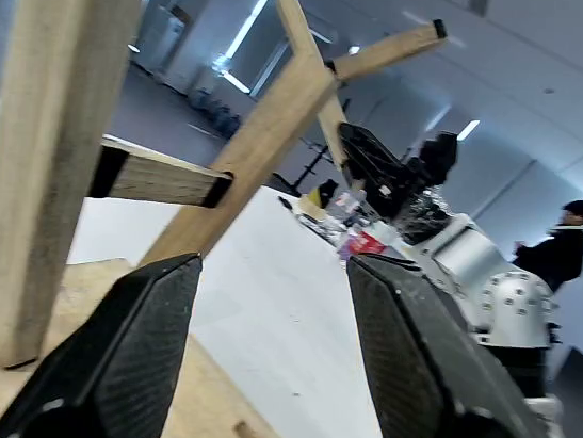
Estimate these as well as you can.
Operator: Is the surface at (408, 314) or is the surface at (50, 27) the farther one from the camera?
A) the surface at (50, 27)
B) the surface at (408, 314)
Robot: A
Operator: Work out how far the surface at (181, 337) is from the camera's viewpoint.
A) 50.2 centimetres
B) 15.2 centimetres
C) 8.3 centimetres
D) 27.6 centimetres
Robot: C
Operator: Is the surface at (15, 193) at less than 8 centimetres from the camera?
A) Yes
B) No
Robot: B
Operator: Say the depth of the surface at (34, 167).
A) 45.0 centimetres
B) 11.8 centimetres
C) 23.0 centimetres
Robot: B
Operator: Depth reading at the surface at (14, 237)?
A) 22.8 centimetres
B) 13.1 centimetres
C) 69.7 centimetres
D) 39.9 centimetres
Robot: B
